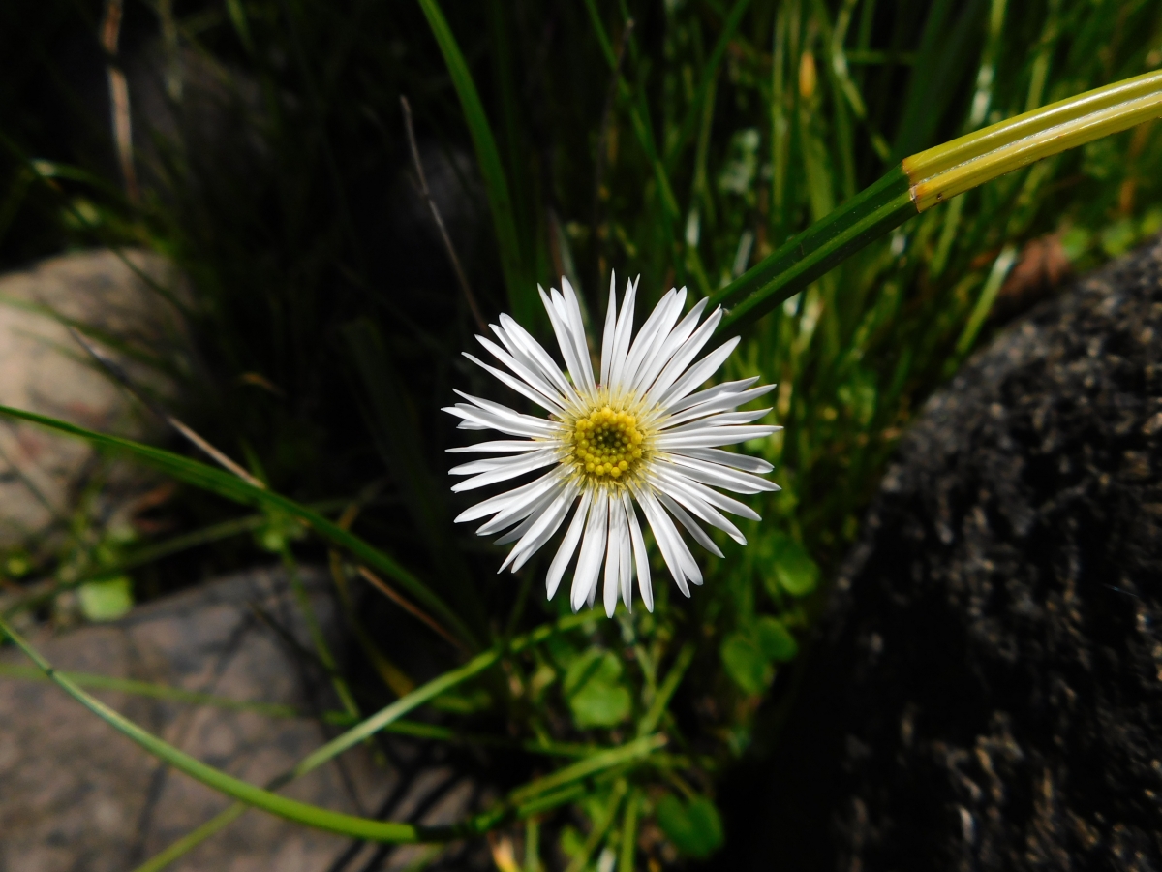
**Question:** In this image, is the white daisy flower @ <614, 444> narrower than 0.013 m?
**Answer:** No

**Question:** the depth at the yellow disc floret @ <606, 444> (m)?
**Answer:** Approx. 0.07 m

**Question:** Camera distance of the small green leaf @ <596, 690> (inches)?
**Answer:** Approx. 3 in

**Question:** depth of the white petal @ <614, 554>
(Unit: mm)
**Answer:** Approx. 60 mm

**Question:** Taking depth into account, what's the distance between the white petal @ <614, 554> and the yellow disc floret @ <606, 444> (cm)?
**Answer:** Approx. 1 cm

